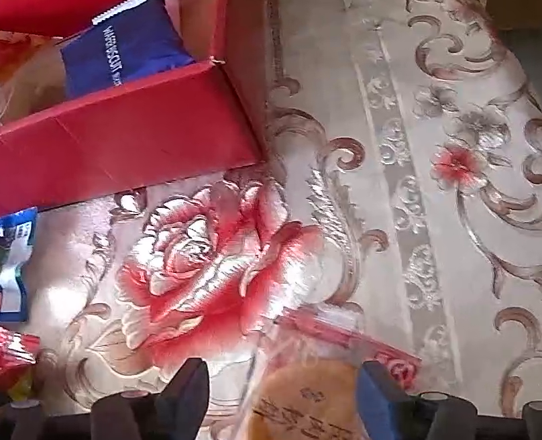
(1) Measure the straight-line distance from pixel (494, 47) to pixel (240, 364). Answer in centimetres. Roughly is fine. Format: JSON
Solution: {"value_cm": 21}
(2) Let me check the distance from pixel (191, 394) to pixel (166, 316). Answer in centimetres. Roughly is fine. Format: JSON
Solution: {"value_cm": 11}
(3) Work out how far pixel (415, 327) is from pixel (300, 115). Answer in centimetres. Roughly is fine. Format: JSON
Solution: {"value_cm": 12}
(4) Which is farther from the spot the photo was taken from, pixel (494, 47) or pixel (191, 394)? Format: JSON
Solution: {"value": "pixel (494, 47)"}
(5) how far away is pixel (415, 327) from the camera in this shot
Answer in centimetres. Roughly is fine. Format: JSON
Solution: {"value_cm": 19}
(6) Pixel (347, 152) — depth? Answer in centimetres. Roughly is fine. Format: JSON
Solution: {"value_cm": 23}
